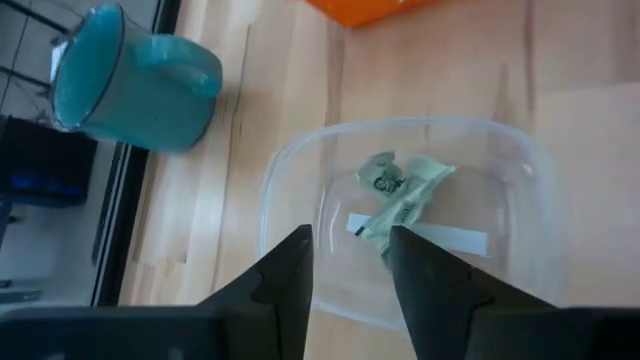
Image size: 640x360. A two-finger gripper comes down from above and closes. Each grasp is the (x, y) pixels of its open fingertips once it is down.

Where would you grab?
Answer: [[347, 184], [466, 208]]

